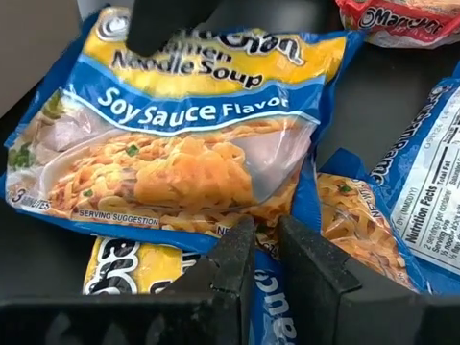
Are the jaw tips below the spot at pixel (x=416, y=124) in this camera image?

Yes.

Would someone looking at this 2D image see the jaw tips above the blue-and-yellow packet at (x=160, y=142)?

No.

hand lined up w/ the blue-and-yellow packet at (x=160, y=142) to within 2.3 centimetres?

No.

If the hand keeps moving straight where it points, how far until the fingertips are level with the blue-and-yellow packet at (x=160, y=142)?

Approximately 0.3 inches.

